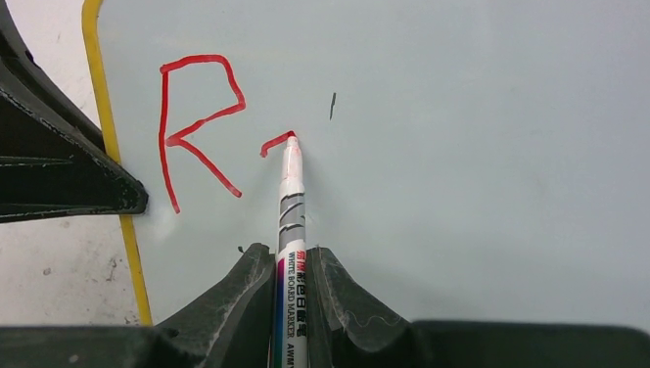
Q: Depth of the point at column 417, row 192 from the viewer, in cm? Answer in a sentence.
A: Along the camera's viewing axis, the point at column 417, row 192 is 19.1 centimeters out.
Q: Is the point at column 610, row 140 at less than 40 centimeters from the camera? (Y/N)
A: Y
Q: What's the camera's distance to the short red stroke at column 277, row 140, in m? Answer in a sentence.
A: In this image, the depth of the short red stroke at column 277, row 140 is roughly 0.185 meters.
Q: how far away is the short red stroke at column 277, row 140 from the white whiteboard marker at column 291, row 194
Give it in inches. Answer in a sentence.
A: The actual distance between the white whiteboard marker at column 291, row 194 and the short red stroke at column 277, row 140 is close to 1.6 inches.
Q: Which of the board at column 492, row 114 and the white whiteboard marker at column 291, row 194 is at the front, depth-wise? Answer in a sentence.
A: Of the board at column 492, row 114 and the white whiteboard marker at column 291, row 194, the one in front from the camera's view is the white whiteboard marker.
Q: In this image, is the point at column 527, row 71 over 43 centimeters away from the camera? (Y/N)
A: N
